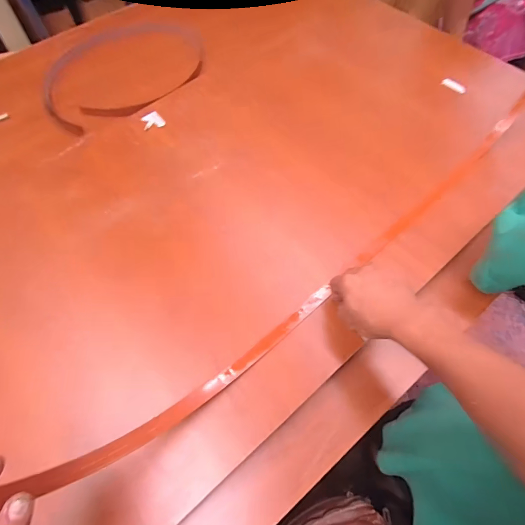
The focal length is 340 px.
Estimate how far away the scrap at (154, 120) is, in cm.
71.8
